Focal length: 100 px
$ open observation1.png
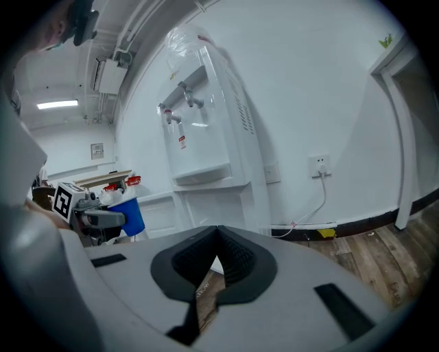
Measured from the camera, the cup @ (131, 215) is 17.6 centimetres away.
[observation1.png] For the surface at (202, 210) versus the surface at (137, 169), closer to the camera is the surface at (202, 210).
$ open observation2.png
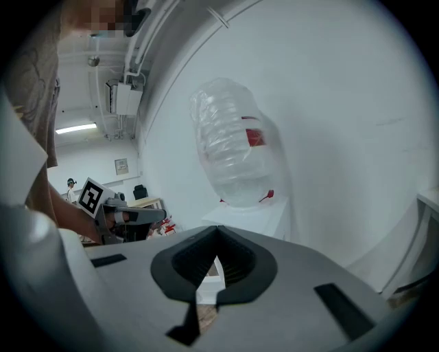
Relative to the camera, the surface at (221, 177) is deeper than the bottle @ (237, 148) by 5.1 centimetres.
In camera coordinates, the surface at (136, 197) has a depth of 305.5 centimetres.
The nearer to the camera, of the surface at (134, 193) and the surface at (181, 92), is the surface at (181, 92).
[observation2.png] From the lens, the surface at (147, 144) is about 207.4 centimetres away.
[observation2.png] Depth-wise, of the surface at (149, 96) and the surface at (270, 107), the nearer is the surface at (270, 107).
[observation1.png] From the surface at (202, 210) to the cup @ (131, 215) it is 25.4 centimetres.
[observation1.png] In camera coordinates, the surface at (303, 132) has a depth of 34.3 centimetres.
